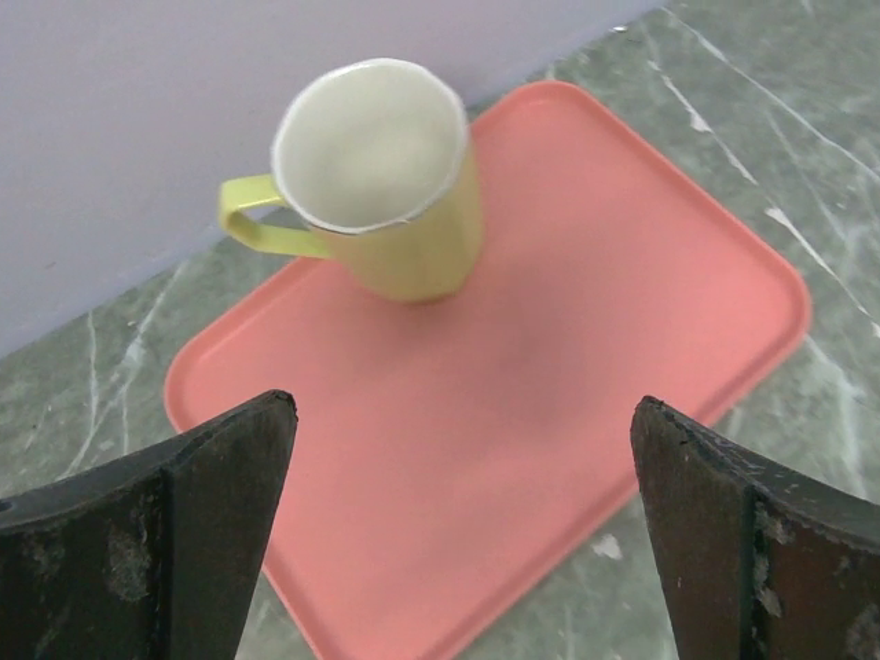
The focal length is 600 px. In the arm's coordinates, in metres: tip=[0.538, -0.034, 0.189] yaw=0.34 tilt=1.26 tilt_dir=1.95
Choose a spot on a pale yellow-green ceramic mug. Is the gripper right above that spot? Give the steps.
Pale yellow-green ceramic mug: at (374, 171)
Spot straight below the gripper: (516, 486)
Error right in the image ≈ -0.053 m
Error up in the image ≈ 0.126 m
Image right, in the arm's axes = (cos(yaw), sin(yaw)) = (cos(0.34), sin(0.34)) = (0.943, 0.333)
Image up, in the arm's axes = (-sin(yaw), cos(yaw)) = (-0.333, 0.943)
Move = error right × image right + error up × image up = -0.053 × (0.943, 0.333) + 0.126 × (-0.333, 0.943) = (-0.092, 0.101) m
Target = tip + move = (0.538, -0.034) + (-0.092, 0.101) = (0.446, 0.067) m
Length of the move = √((-0.092)² + 0.101²) = 0.137 m
Lined up (within 0.02 m)? 0.137 ≥ 0.02, so no
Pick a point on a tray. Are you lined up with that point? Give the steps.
Tray: at (462, 473)
Spot straight below the gripper: (516, 486)
Error right in the image ≈ -0.027 m
Error up in the image ≈ 0.007 m
Image right, in the arm's axes = (cos(yaw), sin(yaw)) = (cos(0.34), sin(0.34)) = (0.943, 0.333)
Image up, in the arm's axes = (-sin(yaw), cos(yaw)) = (-0.333, 0.943)
Move = error right × image right + error up × image up = -0.027 × (0.943, 0.333) + 0.007 × (-0.333, 0.943) = (-0.028, -0.002) m
Target = tip + move = (0.538, -0.034) + (-0.028, -0.002) = (0.510, -0.036) m
Length of the move = √((-0.028)² + (-0.002)²) = 0.028 m
Lined up (within 0.02 m)? 0.028 ≥ 0.02, so no
